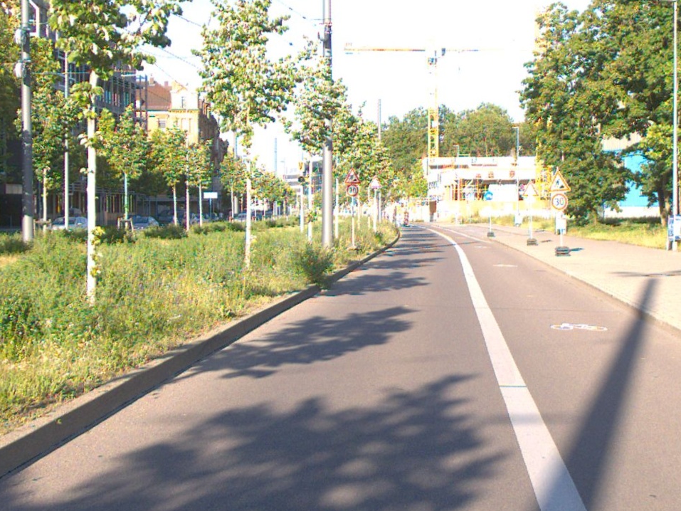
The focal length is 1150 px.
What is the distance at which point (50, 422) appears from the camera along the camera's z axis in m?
7.62

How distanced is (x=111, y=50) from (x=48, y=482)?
291 inches

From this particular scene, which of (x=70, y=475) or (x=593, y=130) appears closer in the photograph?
(x=70, y=475)

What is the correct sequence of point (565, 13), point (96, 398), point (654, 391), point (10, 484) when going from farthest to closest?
point (565, 13) > point (654, 391) > point (96, 398) > point (10, 484)

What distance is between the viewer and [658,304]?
60.4 feet

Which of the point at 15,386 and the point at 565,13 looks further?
the point at 565,13

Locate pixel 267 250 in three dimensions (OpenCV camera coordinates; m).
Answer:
(-1.59, -0.10, 25.12)

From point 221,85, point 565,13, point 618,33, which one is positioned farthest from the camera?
point 565,13

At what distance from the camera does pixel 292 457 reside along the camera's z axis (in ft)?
24.1

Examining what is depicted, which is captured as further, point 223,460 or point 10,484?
point 223,460

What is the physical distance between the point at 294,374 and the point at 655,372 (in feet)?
11.9

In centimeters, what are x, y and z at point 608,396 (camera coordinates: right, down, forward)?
(231, 116, 989)

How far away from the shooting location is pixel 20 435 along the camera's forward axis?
7.14 meters

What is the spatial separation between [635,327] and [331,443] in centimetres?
922

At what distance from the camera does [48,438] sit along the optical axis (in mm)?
7419

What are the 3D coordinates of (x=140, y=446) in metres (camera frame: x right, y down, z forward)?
(-1.30, 1.19, 7.62)

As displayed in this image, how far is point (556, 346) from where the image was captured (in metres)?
13.4

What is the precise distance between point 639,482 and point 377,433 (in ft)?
6.75

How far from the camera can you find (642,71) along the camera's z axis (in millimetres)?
55244

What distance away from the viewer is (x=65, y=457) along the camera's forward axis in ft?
24.2

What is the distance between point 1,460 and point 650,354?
8.27 meters

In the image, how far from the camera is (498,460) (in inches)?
290

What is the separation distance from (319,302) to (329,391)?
29.9ft
